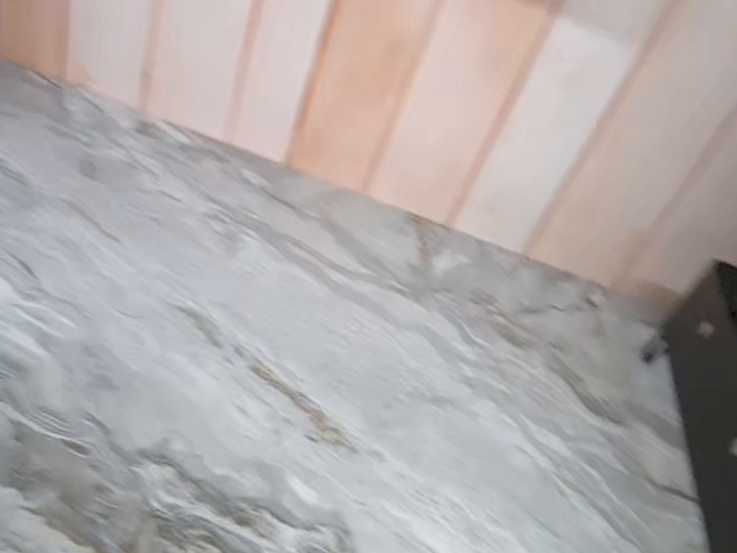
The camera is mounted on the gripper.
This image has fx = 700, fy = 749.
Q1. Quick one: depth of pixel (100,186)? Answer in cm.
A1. 44.0 centimeters

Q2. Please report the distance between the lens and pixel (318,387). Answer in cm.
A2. 37.8 centimeters

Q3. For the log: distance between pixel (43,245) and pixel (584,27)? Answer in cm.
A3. 37.0 centimeters

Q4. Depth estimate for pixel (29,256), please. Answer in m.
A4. 0.371 meters

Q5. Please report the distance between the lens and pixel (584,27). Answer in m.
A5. 0.510 meters

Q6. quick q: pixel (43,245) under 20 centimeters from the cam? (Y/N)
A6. N

